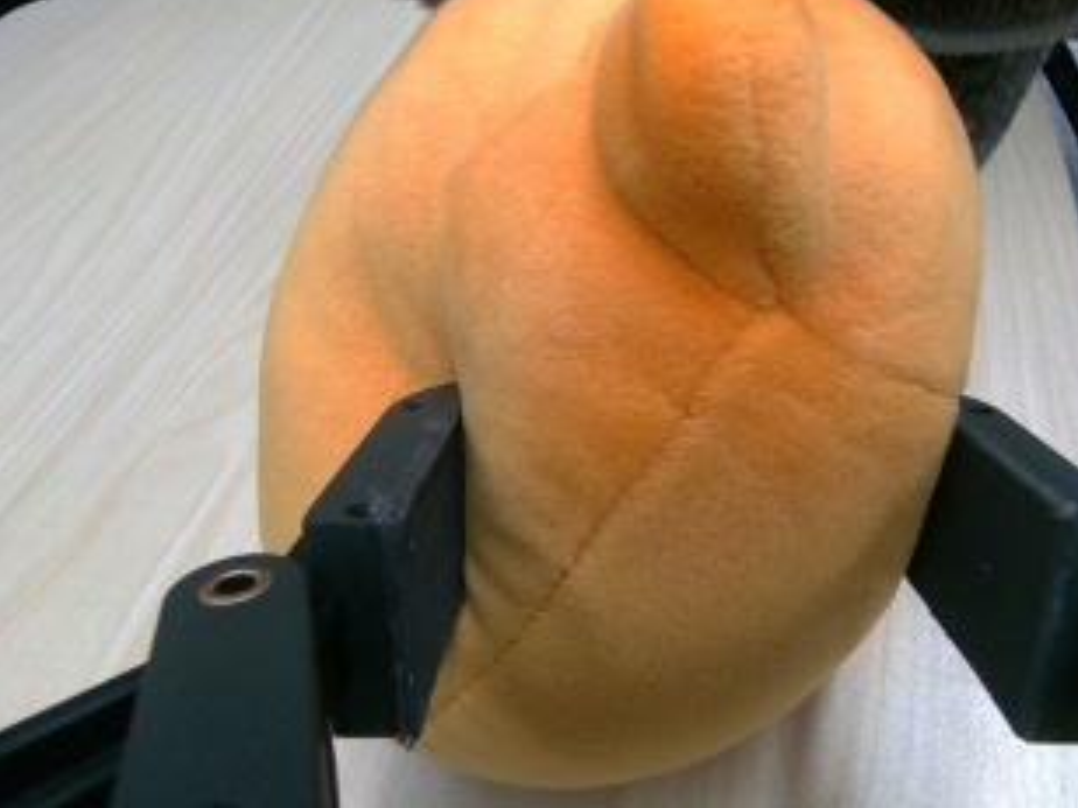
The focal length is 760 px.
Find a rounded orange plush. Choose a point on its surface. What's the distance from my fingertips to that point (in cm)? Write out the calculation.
Where the fingertips would meet: pixel (688, 432), depth ~ 11.2 cm
Rounded orange plush: pixel (642, 225), depth ~ 7.3 cm
Ahead = object depth - fingertip depth = 7.3 - 11.2 = -3.9 cm
Right of the fingertips ~ -0.8 cm
Down from the fingertips ~ -2.2 cm
Distance = sqrt(ahead**2 + right**2 + down**2) = sqrt((-3.9)**2 + (-0.8)**2 + (-2.2)**2) = 4.5 cm
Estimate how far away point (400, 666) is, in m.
0.068
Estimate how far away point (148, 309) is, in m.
0.261
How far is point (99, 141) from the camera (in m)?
0.350
